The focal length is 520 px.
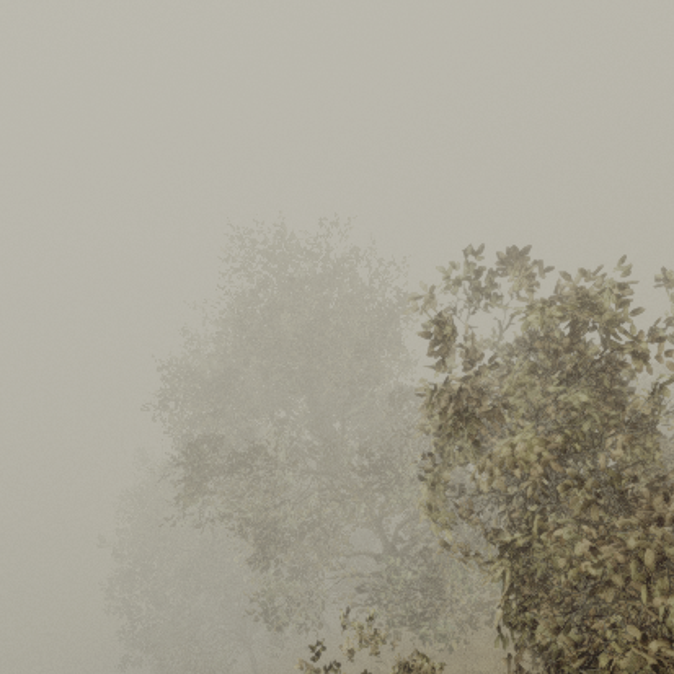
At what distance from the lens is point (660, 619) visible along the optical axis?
4938 millimetres

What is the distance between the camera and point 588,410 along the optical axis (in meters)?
5.88

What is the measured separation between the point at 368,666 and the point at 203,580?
15061 millimetres

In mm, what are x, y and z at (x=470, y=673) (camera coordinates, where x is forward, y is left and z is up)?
(14420, -3934, -9939)

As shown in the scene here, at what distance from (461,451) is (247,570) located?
101ft

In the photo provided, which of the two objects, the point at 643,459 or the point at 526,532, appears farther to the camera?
the point at 643,459

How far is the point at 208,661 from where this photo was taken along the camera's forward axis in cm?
3341

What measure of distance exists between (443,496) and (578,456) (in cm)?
204

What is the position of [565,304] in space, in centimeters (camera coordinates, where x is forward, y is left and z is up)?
(549, -240, 30)

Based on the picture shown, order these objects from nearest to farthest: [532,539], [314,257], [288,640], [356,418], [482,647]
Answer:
[532,539], [482,647], [314,257], [356,418], [288,640]

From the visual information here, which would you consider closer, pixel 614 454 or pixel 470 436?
pixel 614 454

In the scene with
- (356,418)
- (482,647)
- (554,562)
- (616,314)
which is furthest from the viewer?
(356,418)

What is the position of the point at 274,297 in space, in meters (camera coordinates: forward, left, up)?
(19.83, 2.31, 1.31)

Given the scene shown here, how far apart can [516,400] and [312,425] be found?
16639 mm

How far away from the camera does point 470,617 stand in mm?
14877

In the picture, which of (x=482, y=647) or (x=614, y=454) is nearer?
(x=614, y=454)

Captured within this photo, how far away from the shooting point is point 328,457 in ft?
63.5

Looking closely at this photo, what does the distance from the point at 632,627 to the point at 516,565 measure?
1.80 meters

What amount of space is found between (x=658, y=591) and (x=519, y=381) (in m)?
2.63

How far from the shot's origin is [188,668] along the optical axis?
102 ft

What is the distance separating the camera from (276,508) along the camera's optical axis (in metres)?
17.3

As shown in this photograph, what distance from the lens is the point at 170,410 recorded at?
22435 mm

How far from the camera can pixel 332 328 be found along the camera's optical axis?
18.8 metres
